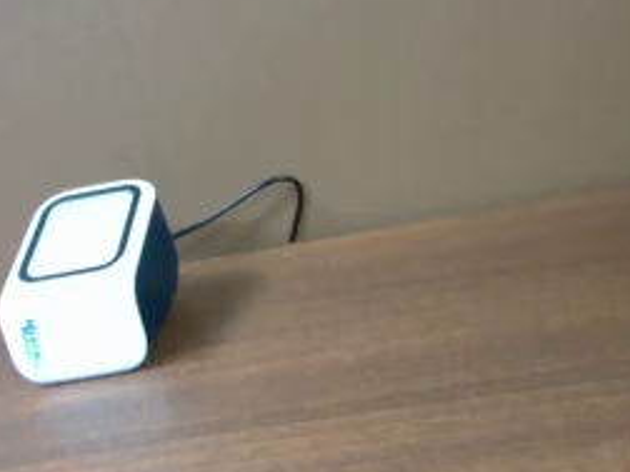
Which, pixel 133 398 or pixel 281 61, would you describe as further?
pixel 281 61

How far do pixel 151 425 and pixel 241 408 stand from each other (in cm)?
5.2

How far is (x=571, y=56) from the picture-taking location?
0.569 m

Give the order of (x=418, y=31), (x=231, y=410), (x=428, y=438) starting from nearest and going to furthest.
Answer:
(x=428, y=438) < (x=231, y=410) < (x=418, y=31)

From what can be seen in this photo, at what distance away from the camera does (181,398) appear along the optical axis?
0.492m

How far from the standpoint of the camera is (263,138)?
0.632 m

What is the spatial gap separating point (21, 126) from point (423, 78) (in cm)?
30.6

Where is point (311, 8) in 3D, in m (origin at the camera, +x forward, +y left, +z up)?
(0.582, 0.000, 0.161)

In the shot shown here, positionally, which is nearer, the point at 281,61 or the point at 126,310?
the point at 126,310

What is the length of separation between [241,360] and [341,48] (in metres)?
0.236

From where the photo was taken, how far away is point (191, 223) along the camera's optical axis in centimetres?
67.3

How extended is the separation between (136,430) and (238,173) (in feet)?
0.778

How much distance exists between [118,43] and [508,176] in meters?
0.304

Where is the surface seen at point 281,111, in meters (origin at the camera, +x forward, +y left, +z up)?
(0.620, 0.022, 0.094)

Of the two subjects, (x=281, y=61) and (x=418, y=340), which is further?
(x=281, y=61)

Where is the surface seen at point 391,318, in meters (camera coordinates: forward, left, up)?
(0.510, -0.050, -0.052)

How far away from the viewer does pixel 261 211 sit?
66.0 cm

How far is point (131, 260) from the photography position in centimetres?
53.2

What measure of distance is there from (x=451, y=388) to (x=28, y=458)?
9.33 inches

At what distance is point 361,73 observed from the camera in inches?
23.56

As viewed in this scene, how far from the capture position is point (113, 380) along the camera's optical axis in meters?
0.533

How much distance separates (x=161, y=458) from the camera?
446 millimetres

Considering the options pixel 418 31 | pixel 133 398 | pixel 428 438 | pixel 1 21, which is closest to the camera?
pixel 428 438
